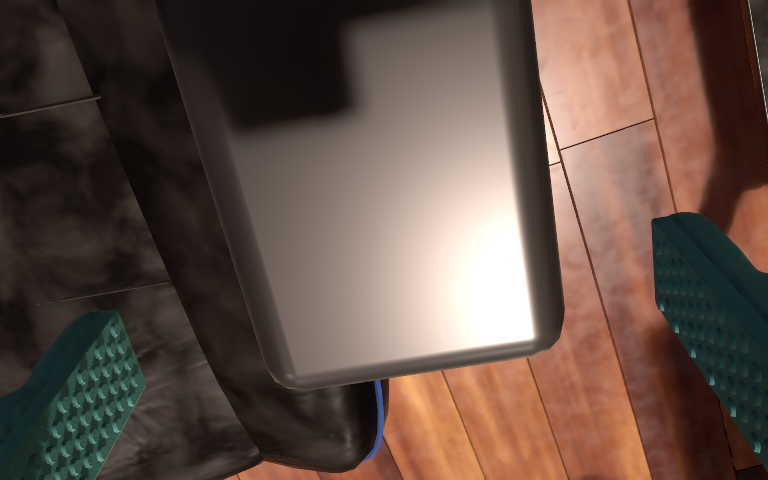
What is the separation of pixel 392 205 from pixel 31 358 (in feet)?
1.283

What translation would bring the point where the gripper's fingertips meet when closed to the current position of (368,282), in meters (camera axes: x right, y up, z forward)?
(-0.004, 0.002, 0.041)

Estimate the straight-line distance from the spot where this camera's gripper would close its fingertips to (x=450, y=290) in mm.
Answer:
45

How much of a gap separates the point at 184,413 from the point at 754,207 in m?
0.782

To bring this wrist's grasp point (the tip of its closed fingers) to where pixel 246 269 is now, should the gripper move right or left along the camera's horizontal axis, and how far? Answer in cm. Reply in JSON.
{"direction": "left", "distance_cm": 3.7}

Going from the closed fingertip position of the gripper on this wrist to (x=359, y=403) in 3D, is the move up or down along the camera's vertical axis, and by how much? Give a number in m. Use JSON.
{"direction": "down", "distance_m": 0.093}

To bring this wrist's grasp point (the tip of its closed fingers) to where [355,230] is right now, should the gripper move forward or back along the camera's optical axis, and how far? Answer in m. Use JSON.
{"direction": "forward", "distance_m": 0.034}

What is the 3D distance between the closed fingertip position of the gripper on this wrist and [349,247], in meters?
0.039

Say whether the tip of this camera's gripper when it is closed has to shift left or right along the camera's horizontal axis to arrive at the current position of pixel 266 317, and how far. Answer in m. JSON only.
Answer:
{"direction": "left", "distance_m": 0.032}

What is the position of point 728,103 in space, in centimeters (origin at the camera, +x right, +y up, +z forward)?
(42.5, 16.8, 89.1)

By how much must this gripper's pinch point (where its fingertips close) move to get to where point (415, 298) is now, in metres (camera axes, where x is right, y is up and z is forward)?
(0.009, -0.002, 0.042)

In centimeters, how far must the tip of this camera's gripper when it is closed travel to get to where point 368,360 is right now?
5.4

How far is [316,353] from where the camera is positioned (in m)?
0.202

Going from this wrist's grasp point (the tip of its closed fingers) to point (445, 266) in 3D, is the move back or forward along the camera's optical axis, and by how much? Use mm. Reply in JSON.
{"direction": "forward", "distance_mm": 38}

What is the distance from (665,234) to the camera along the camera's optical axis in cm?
13.5

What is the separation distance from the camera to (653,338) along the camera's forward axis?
1029 millimetres

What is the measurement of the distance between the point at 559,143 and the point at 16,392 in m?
0.853

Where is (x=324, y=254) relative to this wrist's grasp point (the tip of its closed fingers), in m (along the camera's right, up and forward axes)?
(-0.016, 0.010, 0.037)

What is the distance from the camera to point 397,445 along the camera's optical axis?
3.663ft

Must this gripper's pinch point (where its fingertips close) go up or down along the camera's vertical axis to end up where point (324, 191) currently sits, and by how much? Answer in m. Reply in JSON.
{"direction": "up", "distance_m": 0.026}
